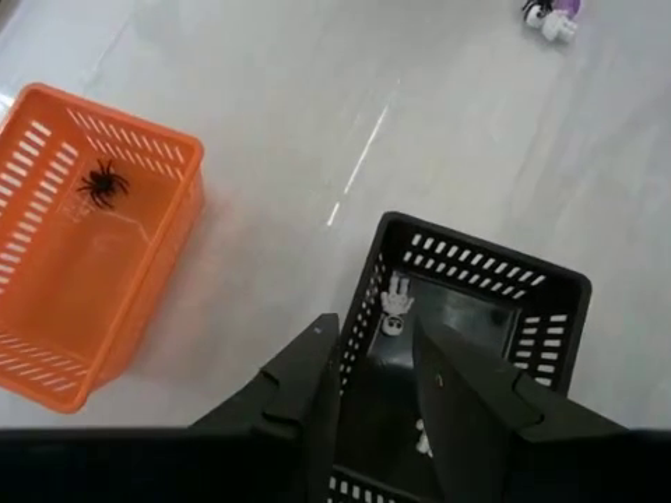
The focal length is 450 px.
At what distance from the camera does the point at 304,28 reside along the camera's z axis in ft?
1.075

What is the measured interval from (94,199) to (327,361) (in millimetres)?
269

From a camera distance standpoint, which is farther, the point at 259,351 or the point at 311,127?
the point at 311,127

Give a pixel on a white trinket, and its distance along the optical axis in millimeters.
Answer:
[394,303], 267 millimeters

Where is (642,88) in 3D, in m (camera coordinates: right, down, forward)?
(0.213, -0.113, 0.312)

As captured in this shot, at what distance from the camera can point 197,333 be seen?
28.0 cm

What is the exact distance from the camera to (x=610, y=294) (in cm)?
28.1

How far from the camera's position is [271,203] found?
11.73 inches

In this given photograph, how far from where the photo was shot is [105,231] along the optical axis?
290 millimetres

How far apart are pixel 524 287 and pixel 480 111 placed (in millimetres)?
130

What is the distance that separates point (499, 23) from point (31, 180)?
0.330 metres

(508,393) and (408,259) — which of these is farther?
(408,259)

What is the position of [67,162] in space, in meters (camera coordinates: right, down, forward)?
(-0.173, -0.057, 0.291)

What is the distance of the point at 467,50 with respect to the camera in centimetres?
32.1

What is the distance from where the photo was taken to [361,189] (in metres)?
0.299

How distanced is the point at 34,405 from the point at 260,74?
0.849 feet

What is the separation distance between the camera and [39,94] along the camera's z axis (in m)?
0.255

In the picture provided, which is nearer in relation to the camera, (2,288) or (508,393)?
(508,393)
